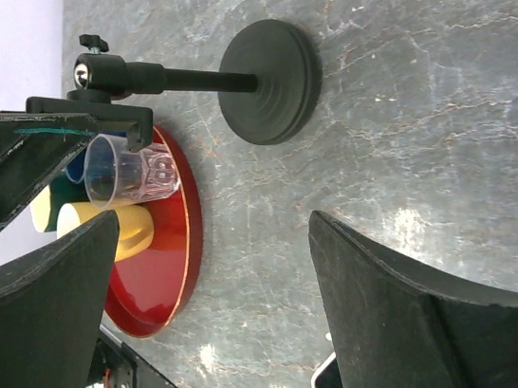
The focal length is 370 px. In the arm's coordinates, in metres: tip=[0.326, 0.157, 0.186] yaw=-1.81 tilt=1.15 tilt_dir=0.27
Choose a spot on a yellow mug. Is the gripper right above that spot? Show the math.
Yellow mug: pixel (137, 230)
Where the gripper would land: (393, 203)
Gap right in the image ≈ -0.303 m
Gap up in the image ≈ -0.040 m
Image right, in the arm's axes = (cos(yaw), sin(yaw)) = (cos(-1.81), sin(-1.81)) = (-0.237, -0.972)
Image up, in the arm's axes = (-sin(yaw), cos(yaw)) = (0.972, -0.237)
Move = gap right · image right + gap up · image up = -0.303 · (-0.237, -0.972) + (-0.040) · (0.972, -0.237) = (0.033, 0.304) m
Target = tip + move = (0.326, 0.157) + (0.033, 0.304) = (0.359, 0.461) m
Length of the move = √(0.033² + 0.304²) = 0.306 m
Lined up (within 0.02 m)? 0.306 ≥ 0.02, so no
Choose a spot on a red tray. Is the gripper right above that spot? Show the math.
Red tray: pixel (154, 282)
Where the gripper would land: (393, 203)
Gap right in the image ≈ -0.320 m
Gap up in the image ≈ -0.114 m
Image right, in the arm's axes = (cos(yaw), sin(yaw)) = (cos(-1.81), sin(-1.81)) = (-0.237, -0.972)
Image up, in the arm's axes = (-sin(yaw), cos(yaw)) = (0.972, -0.237)
Move = gap right · image right + gap up · image up = -0.320 · (-0.237, -0.972) + (-0.114) · (0.972, -0.237) = (-0.035, 0.338) m
Target = tip + move = (0.326, 0.157) + (-0.035, 0.338) = (0.291, 0.495) m
Length of the move = √((-0.035)² + 0.338²) = 0.340 m
Lined up (within 0.02 m)? 0.340 ≥ 0.02, so no
